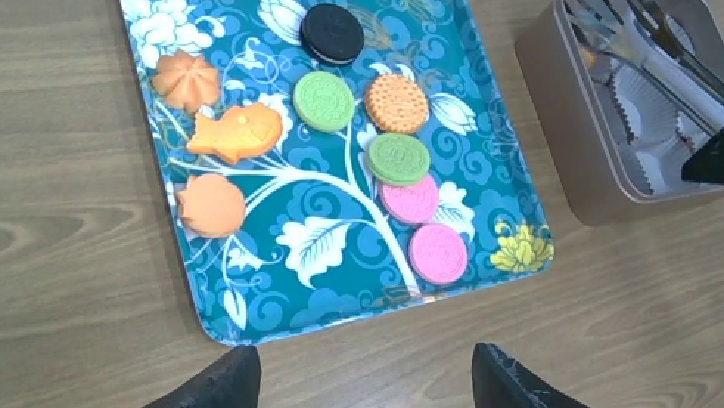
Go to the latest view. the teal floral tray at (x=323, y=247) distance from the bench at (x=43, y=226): 6.5 inches
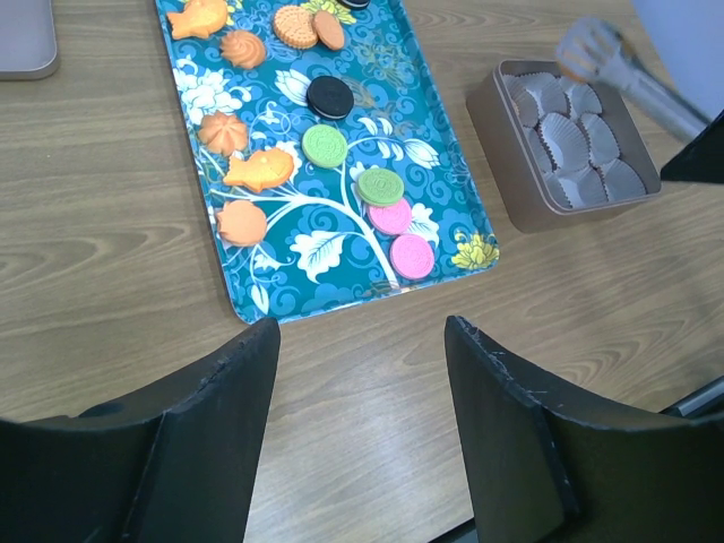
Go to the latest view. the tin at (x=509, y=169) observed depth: 18.6 inches
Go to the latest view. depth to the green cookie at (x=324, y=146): 16.4 inches
